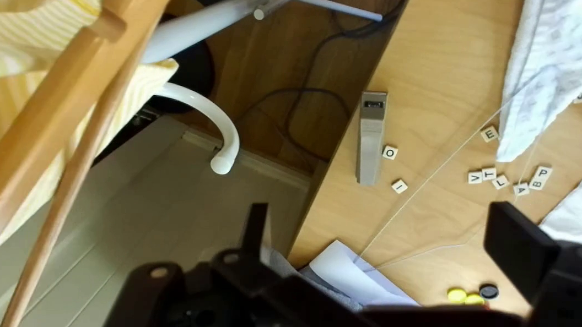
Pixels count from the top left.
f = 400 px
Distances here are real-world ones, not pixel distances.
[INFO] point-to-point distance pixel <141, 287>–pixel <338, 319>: 5.1 cm
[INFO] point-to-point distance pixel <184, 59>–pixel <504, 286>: 114.8 cm
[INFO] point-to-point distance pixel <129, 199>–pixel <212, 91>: 49.2 cm
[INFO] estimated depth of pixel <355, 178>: 64.0 cm
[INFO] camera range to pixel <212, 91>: 145.5 cm
